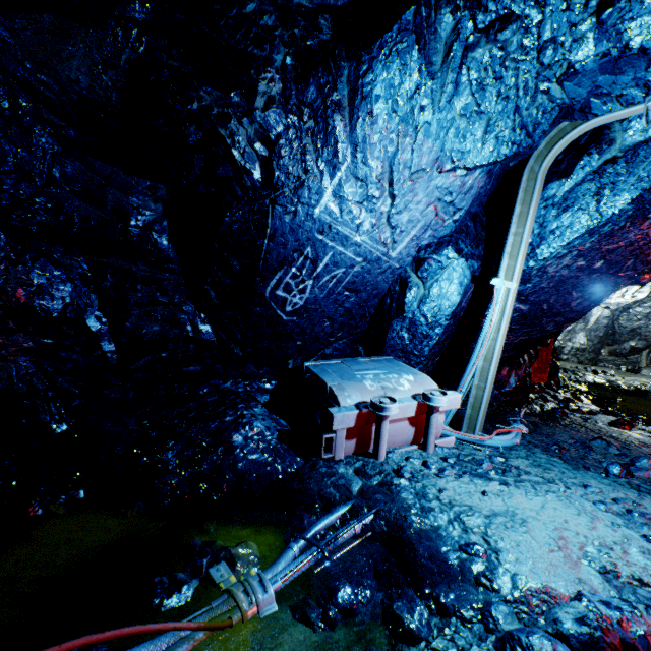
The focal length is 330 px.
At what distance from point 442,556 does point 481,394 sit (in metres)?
2.30

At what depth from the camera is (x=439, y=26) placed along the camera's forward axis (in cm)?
278

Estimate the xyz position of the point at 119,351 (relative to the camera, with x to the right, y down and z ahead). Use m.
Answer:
(-2.46, 0.31, 3.89)

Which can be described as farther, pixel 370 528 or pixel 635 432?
pixel 635 432

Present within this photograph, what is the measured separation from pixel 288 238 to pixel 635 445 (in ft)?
18.6

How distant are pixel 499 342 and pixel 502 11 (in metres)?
3.04

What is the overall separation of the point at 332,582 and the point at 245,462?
48.8 inches

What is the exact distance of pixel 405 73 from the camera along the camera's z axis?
9.46 feet

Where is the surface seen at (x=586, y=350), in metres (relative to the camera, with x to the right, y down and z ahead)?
(12.17, 1.16, 15.18)

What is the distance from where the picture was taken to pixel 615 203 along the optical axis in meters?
3.39

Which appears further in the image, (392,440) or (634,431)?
(634,431)

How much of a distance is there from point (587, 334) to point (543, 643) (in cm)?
1756

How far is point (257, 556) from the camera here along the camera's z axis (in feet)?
6.52

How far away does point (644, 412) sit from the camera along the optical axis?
309 inches

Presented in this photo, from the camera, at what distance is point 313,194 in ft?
11.1

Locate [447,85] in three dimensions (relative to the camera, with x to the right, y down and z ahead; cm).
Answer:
(113, -222, 302)

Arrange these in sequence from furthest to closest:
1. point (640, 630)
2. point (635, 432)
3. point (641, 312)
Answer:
point (641, 312) → point (635, 432) → point (640, 630)

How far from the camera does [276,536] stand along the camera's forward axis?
86.4 inches

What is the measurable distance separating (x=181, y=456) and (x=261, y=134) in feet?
9.70

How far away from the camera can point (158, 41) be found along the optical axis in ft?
8.80

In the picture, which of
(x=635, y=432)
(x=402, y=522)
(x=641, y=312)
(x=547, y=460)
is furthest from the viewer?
(x=641, y=312)

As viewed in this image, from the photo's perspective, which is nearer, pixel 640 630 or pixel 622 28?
pixel 640 630

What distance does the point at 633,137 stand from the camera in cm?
322
